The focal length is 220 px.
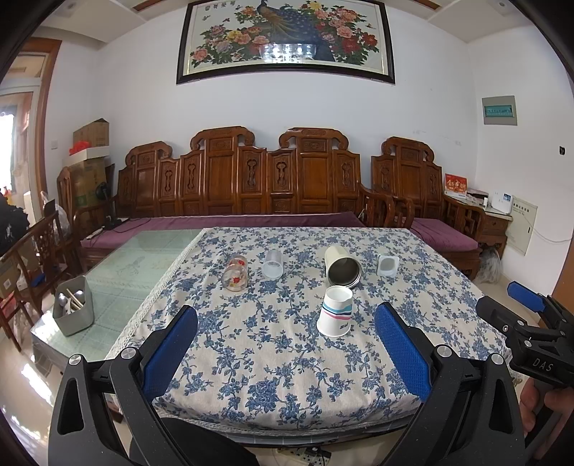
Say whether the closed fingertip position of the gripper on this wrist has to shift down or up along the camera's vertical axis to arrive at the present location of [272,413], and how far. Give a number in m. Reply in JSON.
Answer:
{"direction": "down", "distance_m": 0.220}

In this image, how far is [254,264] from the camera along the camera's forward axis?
2.246 feet

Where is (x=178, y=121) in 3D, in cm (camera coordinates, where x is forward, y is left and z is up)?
(148.8, 90.8, 103.1)

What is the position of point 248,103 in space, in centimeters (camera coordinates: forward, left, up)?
(146.0, 29.9, 109.7)

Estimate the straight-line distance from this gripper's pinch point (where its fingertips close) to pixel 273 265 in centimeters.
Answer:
46.8

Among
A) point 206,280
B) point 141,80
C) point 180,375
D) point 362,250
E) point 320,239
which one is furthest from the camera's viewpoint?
point 141,80

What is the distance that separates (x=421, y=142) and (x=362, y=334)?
180.9cm

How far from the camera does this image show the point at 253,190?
160.9 cm

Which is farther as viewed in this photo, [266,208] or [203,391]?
[266,208]

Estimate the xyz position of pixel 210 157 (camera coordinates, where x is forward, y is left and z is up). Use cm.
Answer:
(155.9, 59.9, 67.0)

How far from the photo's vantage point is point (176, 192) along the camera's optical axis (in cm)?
160.7

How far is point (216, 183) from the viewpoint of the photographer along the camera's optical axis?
5.250 ft

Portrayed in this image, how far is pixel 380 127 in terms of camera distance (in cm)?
150.1

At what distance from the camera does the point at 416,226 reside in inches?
51.09

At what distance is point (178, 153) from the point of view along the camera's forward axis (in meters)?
1.588

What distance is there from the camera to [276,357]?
36.2 cm

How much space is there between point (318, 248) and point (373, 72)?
163.1 cm

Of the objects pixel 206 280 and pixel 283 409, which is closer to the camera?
pixel 283 409

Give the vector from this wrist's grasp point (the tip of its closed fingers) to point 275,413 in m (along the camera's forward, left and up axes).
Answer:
(0.127, 0.016, -0.220)

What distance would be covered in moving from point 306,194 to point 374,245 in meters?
0.895

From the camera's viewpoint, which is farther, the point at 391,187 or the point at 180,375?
the point at 391,187

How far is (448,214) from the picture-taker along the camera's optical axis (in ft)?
4.797

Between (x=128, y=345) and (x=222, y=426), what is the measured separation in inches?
10.03

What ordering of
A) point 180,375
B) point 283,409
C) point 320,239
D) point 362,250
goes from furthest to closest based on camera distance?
point 320,239 → point 362,250 → point 180,375 → point 283,409

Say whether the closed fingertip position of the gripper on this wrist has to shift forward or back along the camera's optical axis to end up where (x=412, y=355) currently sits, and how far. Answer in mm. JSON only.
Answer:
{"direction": "back", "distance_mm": 58}

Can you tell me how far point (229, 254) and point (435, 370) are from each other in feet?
2.387

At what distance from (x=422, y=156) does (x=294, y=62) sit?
51.71 inches
